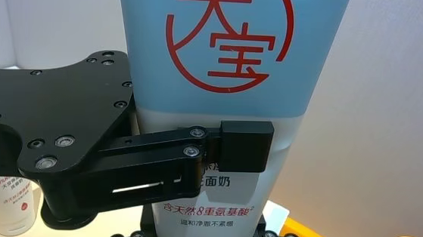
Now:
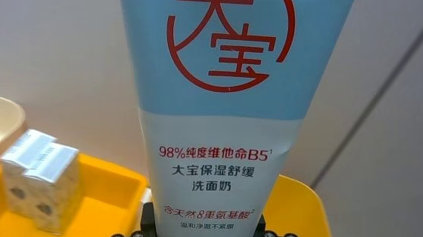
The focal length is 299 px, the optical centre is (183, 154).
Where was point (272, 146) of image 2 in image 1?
moved
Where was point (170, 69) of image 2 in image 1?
moved
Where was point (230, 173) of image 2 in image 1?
moved
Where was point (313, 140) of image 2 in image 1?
out of view
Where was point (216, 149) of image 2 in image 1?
moved
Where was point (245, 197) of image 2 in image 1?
moved
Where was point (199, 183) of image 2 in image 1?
moved
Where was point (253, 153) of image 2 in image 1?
moved
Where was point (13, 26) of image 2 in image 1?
hidden
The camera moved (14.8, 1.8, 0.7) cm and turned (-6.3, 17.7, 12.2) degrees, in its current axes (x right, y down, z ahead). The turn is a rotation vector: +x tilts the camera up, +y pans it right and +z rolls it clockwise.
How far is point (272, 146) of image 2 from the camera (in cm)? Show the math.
In image 1: it moved, so can't triangulate
Depth by eye ≈ 10.8 cm
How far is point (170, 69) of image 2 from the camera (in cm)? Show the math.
In image 1: it moved, so can't triangulate
Depth by eye ≈ 9.0 cm
